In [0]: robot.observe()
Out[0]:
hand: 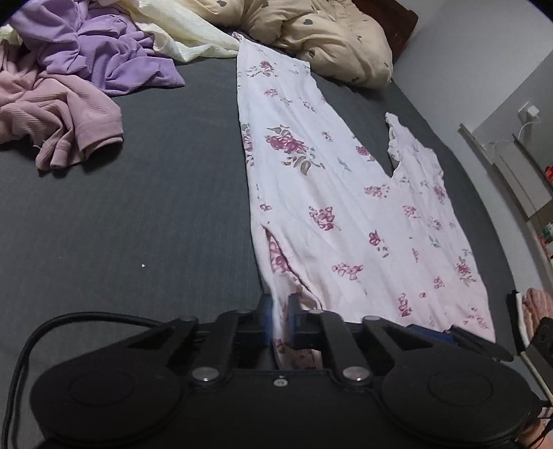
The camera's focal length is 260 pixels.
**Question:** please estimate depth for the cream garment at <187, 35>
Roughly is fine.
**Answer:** 12 inches

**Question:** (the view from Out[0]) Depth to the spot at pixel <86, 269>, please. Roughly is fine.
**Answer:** 5 inches

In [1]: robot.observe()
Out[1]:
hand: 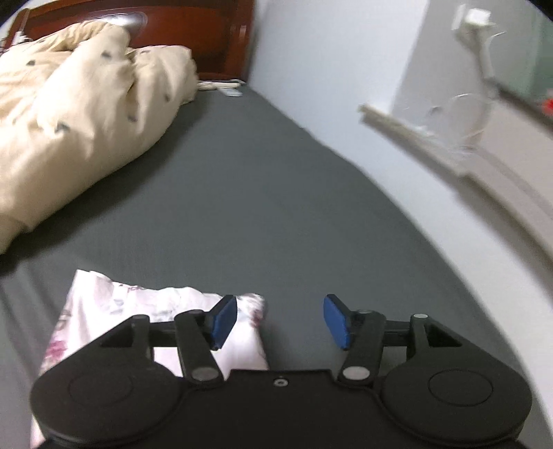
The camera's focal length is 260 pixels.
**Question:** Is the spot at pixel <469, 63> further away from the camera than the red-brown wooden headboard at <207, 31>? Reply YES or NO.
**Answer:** NO

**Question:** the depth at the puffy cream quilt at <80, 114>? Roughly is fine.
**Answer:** 8 inches

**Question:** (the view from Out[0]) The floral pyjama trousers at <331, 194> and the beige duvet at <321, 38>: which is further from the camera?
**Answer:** the beige duvet

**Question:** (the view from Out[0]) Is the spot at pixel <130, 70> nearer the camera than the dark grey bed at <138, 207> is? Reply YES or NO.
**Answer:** NO

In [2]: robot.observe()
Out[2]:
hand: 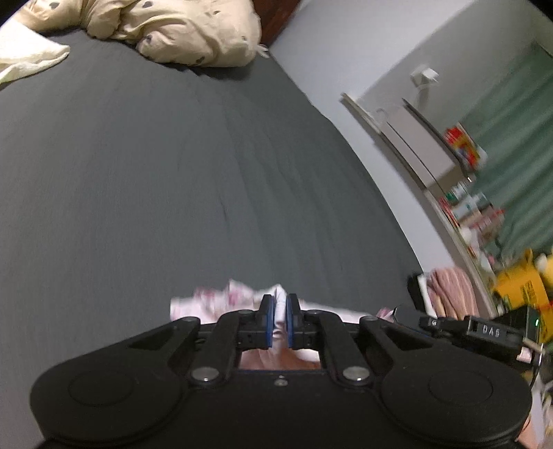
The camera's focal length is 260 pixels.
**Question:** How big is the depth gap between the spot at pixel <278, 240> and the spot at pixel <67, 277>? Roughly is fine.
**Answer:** 8 inches

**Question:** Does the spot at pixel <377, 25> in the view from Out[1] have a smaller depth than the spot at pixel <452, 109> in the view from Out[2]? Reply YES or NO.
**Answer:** YES

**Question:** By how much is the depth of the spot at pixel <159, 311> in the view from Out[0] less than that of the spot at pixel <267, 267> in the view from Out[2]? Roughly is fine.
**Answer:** 6 inches

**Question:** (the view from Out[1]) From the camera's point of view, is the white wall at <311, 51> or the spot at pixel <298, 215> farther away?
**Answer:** the white wall at <311, 51>

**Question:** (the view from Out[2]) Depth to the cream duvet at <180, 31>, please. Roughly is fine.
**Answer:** 15 inches

